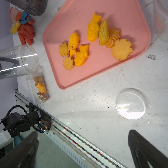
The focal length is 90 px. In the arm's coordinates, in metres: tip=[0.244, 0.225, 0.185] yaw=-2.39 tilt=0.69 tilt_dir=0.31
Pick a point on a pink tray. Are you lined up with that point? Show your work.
Pink tray: pixel (95, 69)
Spot straight below the gripper: (125, 93)
Offset right in the picture ≈ -0.084 m
Offset up in the picture ≈ 0.049 m
Picture right, in the arm's axes = (cos(yaw), sin(yaw)) = (cos(-2.39), sin(-2.39)) = (-0.731, -0.683)
Picture up, in the arm's axes = (-sin(yaw), cos(yaw)) = (0.683, -0.731)
Move = offset right · picture right + offset up · picture up = -0.084 · (-0.731, -0.683) + 0.049 · (0.683, -0.731) = (0.095, 0.022) m
New position = tip + move = (0.244, 0.225) + (0.095, 0.022) = (0.339, 0.247) m
Distance to move = √(0.095² + 0.022²) = 0.098 m
Lined up (within 0.02 m)? 0.098 ≥ 0.02, so no
